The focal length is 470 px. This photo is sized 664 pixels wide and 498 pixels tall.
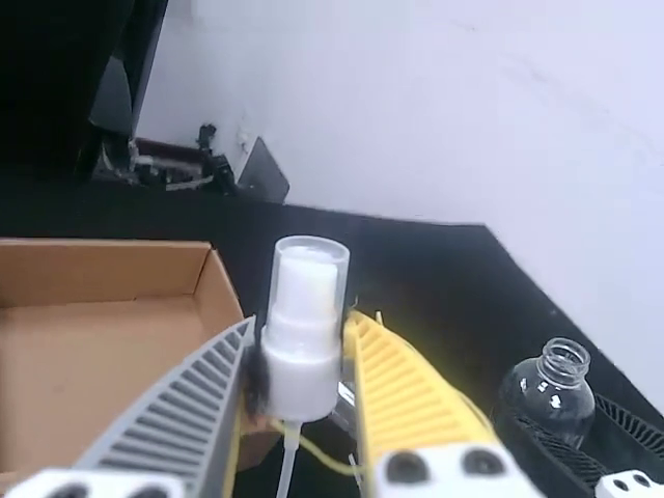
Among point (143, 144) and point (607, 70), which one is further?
point (143, 144)

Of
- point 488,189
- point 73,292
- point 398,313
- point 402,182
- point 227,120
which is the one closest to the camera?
point 73,292

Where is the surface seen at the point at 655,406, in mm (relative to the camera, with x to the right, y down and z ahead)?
(410, 200, 574)

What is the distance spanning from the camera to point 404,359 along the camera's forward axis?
0.344 ft

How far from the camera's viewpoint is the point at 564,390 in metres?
0.222

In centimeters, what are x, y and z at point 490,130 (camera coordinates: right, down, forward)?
(27.1, -18.0, 75.3)

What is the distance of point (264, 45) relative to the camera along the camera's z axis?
1242mm

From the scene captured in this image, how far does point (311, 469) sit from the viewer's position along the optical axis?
31.9 centimetres

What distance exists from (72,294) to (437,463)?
310mm

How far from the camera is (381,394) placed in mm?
98

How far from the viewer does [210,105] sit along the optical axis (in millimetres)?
1439

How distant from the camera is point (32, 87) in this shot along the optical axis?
50.6 centimetres

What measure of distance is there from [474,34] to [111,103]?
0.579 metres

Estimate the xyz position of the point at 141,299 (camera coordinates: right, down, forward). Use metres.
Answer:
(-0.135, 0.043, 0.355)

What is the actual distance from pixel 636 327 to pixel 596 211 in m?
0.157

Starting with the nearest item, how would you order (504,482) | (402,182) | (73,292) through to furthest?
(504,482) < (73,292) < (402,182)

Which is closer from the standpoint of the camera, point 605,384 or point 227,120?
point 605,384

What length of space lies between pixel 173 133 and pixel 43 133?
96.1 cm

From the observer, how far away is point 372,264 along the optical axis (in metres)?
0.544

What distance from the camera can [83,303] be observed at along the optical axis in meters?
0.333

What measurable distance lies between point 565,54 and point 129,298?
2.152 ft

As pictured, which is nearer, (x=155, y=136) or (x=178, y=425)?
(x=178, y=425)

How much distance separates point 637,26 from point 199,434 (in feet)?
2.399
